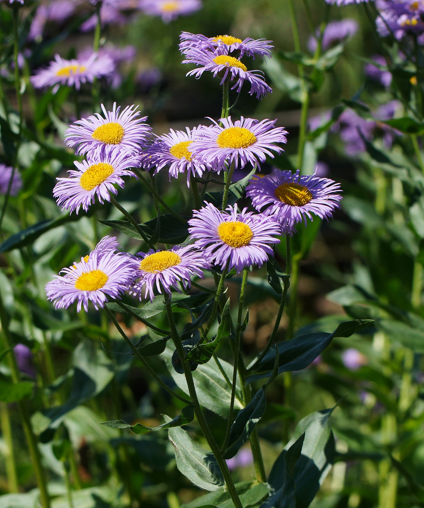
Do you think the yellow disc floret at (159, 261) or the purple daisy flower at (294, 196) is bigger in real life?
Answer:
The purple daisy flower
How long is the green stem at (236, 356) physically, in centimetres?
Answer:
Approx. 7.7 centimeters
wondering how long the pale purple flower at (238, 142) is
Measure in centimetres.
Answer:
Approx. 3.9 centimeters
Please give distance of the pale purple flower at (238, 142) from the lance-shaped leaf at (144, 429). Measure in centimetres.
Answer:
Approx. 12.3 centimeters
